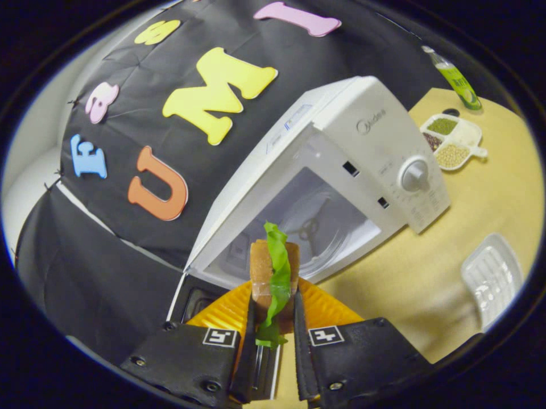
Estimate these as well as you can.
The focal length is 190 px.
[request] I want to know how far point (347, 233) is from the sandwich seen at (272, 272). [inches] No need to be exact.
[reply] About 10 in.
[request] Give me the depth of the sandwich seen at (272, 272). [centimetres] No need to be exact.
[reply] About 11 cm.
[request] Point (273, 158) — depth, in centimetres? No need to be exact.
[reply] About 18 cm.
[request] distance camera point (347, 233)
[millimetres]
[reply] About 314 mm.
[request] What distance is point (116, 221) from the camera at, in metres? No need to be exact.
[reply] About 0.70 m.
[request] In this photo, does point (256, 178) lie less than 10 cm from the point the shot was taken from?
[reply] No.
